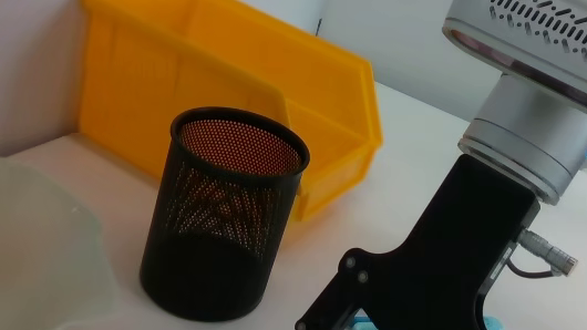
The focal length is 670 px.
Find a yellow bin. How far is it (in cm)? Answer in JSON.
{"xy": [173, 49], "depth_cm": 46.9}
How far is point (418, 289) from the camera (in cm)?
27.5
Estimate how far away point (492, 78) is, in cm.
87.3
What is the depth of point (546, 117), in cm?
26.6
